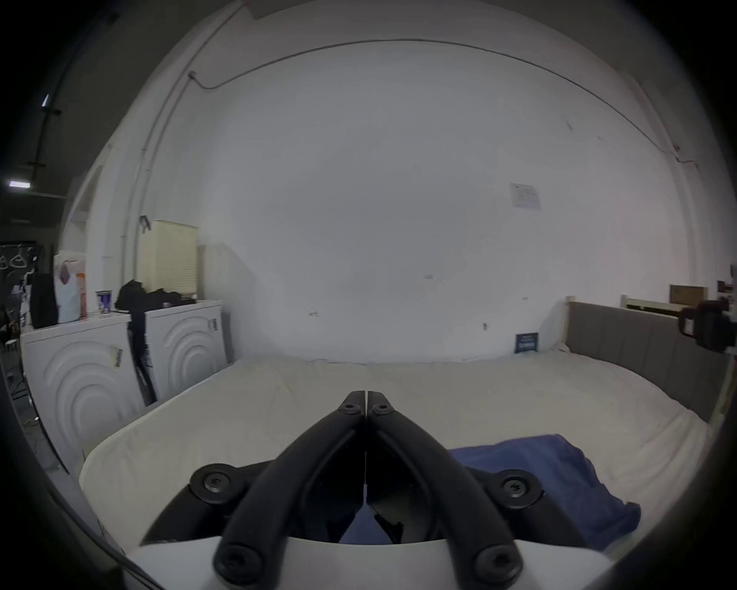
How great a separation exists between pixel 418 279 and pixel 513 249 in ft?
2.038

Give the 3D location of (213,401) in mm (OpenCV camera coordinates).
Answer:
(-577, 394, 618)

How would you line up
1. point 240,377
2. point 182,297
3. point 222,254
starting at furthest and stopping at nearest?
point 222,254 > point 182,297 > point 240,377

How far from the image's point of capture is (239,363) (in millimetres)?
1016

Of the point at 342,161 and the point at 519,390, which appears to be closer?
the point at 519,390

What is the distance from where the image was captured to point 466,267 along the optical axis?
3.704 ft

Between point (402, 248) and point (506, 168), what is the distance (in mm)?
889

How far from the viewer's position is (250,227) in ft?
4.073

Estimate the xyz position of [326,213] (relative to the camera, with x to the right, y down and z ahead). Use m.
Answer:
(-0.240, -0.472, 1.183)

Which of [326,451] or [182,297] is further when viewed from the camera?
[182,297]

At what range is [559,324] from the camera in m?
1.075

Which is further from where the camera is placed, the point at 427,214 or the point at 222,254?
the point at 222,254

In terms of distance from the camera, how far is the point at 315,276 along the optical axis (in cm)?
121.3

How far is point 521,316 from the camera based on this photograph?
43.64 inches

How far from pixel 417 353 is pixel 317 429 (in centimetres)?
117.2

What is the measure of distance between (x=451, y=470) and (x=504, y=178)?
1525 millimetres

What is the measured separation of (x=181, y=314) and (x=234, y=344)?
526mm

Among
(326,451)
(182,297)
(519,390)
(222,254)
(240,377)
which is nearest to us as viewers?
(326,451)

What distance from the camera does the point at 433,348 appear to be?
1.166 m

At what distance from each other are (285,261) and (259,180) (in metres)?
0.608

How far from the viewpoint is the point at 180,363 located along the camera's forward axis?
2.611 feet

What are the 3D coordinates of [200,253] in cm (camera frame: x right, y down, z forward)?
(-125.6, -31.9, 129.8)

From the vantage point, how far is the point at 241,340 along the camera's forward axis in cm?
129.2
